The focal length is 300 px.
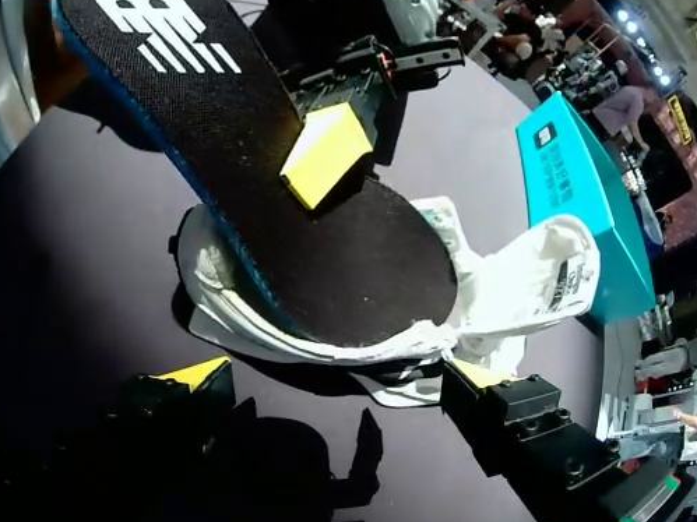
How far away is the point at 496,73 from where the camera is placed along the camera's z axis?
2.21 meters

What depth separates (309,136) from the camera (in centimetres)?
10.5

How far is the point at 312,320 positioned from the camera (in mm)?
115

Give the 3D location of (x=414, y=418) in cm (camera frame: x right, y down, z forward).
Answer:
(5.8, 13.6, 22.5)

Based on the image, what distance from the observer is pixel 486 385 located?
0.08 metres

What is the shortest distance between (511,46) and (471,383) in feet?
9.56

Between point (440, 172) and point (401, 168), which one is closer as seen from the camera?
point (401, 168)

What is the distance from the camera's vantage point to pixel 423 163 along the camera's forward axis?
0.34 metres

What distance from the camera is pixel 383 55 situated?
0.13 m

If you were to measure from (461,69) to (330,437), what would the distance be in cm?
73.1

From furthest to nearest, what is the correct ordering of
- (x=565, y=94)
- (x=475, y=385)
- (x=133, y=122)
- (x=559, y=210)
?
(x=565, y=94) → (x=559, y=210) → (x=133, y=122) → (x=475, y=385)

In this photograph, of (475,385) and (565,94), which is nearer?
(475,385)

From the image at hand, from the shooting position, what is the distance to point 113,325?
0.513 feet

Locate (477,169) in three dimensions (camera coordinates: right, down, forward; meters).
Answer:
(0.188, -0.133, 0.387)

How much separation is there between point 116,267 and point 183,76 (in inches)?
6.95

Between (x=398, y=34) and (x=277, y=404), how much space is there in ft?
0.83

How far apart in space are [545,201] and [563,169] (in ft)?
0.21

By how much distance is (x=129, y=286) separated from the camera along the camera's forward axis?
6.71 inches

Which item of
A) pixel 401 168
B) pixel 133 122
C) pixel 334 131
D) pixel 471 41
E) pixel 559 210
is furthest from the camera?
pixel 471 41

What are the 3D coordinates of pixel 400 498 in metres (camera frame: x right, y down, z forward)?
(0.047, 0.208, 0.192)

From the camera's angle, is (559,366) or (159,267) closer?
(159,267)

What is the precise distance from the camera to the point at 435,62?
4.89 inches

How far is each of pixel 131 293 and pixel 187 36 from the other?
0.18 metres
